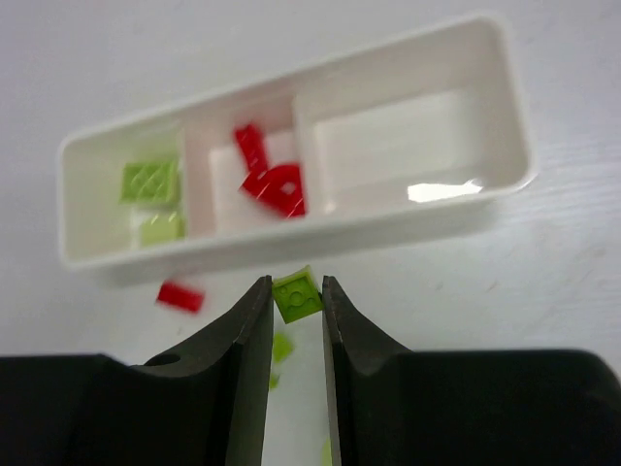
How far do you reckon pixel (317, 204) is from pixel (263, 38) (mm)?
153 millimetres
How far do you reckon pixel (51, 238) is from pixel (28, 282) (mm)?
47 millimetres
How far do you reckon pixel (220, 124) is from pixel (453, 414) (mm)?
267 millimetres
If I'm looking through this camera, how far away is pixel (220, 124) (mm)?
270 millimetres
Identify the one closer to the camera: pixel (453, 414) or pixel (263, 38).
pixel (453, 414)
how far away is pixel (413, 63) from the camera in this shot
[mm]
228 millimetres
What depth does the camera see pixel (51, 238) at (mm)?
348 millimetres
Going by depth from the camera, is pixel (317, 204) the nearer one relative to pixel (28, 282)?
yes
